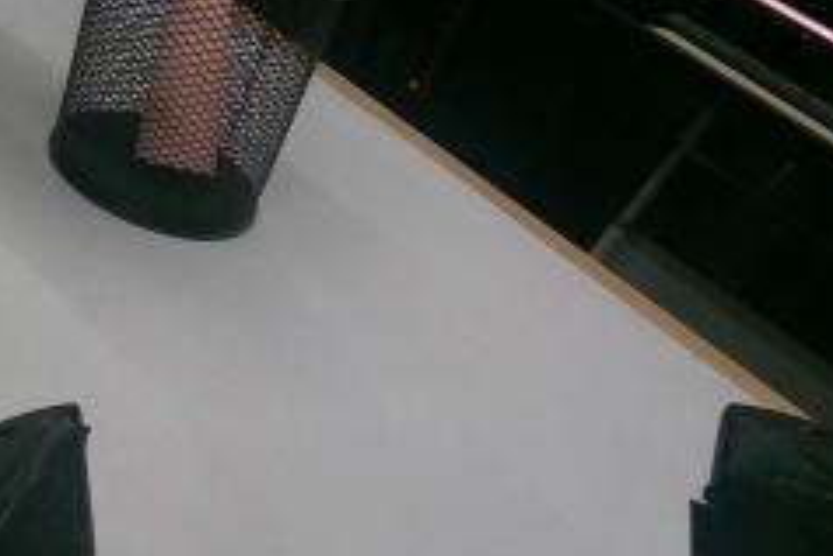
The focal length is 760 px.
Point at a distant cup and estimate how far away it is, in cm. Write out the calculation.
Pixel: (124, 152)
Endpoints: (74, 56), (294, 112)
Span in the image = sqrt((294 - 74)**2 + (112 - 56)**2) = 227 px
True span ~ 7.6 cm
Depth = focal length * true span / span in the image = 760 * 7.6 / 227 = 25.4 cm
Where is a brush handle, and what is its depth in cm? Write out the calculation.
Pixel: (194, 64)
Endpoints: (154, 65), (223, 74)
Span in the image = sqrt((223 - 154)**2 + (74 - 65)**2) = 70 px
True span ~ 2.2 cm
Depth = focal length * true span / span in the image = 760 * 2.2 / 70 = 23.9 cm
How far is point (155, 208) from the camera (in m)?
0.271
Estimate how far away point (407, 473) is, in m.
0.234
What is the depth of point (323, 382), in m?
0.251
